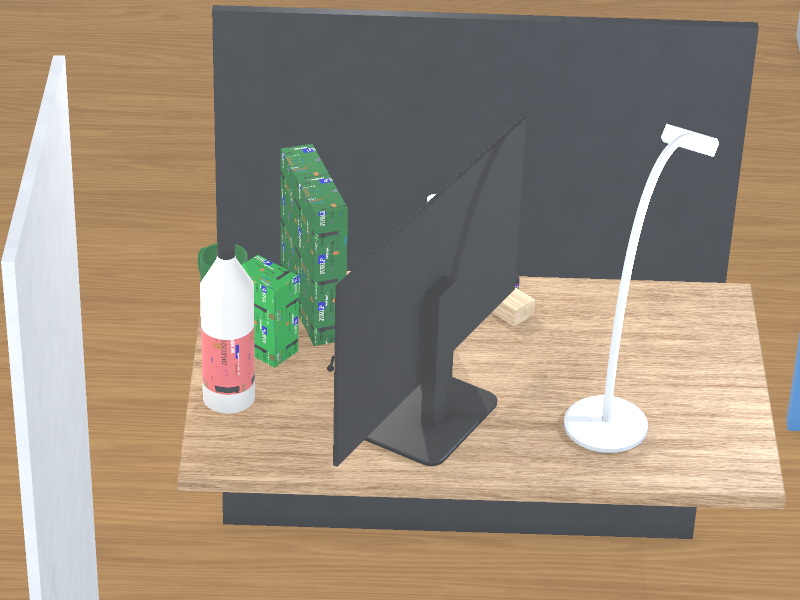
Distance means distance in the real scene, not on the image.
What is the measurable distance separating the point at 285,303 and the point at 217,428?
0.248 metres

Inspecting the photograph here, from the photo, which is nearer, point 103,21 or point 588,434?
point 588,434

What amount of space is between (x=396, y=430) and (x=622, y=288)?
450 millimetres

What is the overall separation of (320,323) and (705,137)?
0.742m

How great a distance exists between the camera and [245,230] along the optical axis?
485.0 cm

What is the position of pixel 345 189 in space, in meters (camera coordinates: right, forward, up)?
(-0.105, 4.789, 0.214)

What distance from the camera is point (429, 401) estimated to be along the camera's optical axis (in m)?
4.091

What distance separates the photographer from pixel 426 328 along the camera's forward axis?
13.152 ft

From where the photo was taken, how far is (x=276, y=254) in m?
4.883

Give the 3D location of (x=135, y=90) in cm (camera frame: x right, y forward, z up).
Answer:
(-71.7, 671.4, 56.8)

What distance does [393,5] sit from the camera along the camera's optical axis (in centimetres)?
712.4

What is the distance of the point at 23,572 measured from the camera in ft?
16.959

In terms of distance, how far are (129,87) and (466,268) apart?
282.6cm

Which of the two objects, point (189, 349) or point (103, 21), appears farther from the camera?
point (103, 21)

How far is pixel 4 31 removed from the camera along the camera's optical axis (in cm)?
694.8

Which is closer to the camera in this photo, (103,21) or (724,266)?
(724,266)

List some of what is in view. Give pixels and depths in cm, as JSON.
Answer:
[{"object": "block", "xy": [516, 307], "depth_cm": 435.4}, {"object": "box", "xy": [274, 310], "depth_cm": 417.9}]

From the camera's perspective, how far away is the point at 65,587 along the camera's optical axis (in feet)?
14.669
